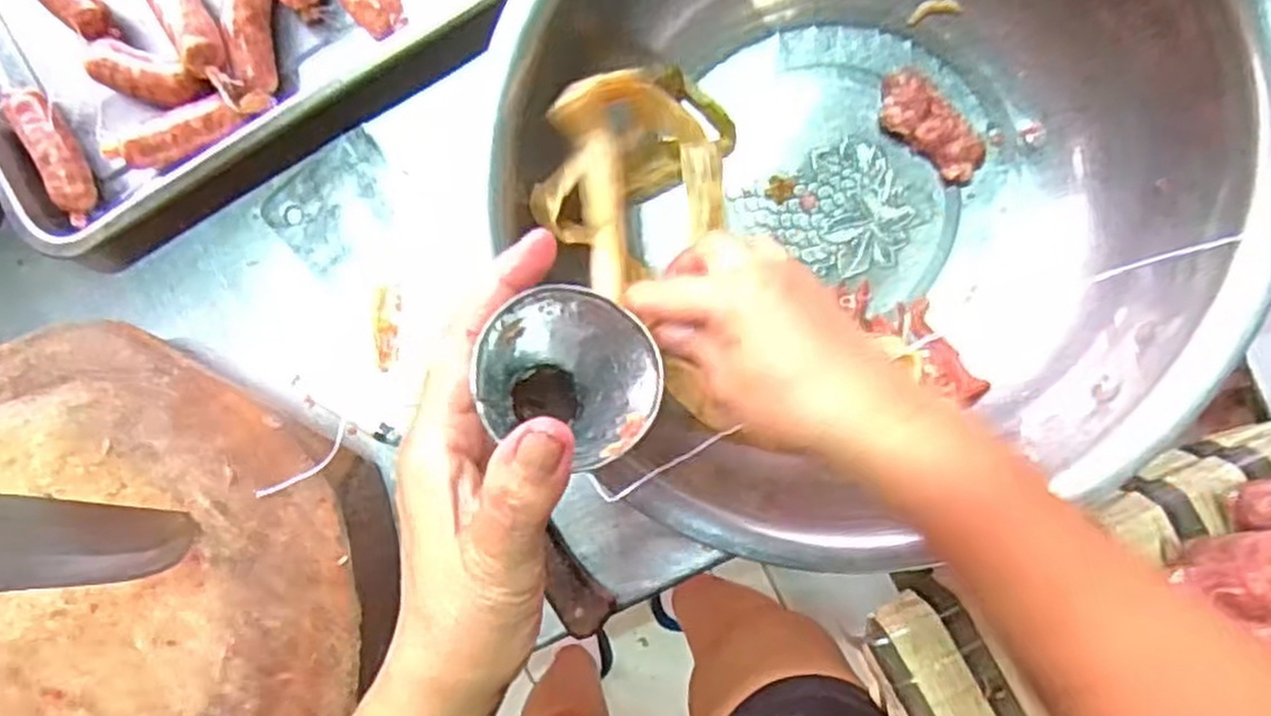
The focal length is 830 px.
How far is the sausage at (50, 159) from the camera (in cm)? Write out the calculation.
Edges: (13, 90), (89, 221)
Physical size ≈ 9.9 cm
Size in the image = √((89 - 13)² + (221 - 90)²) = 151 px
Distance = focal length × physical size / size in the image = 830 × 9.9 / 151 = 54.4 cm
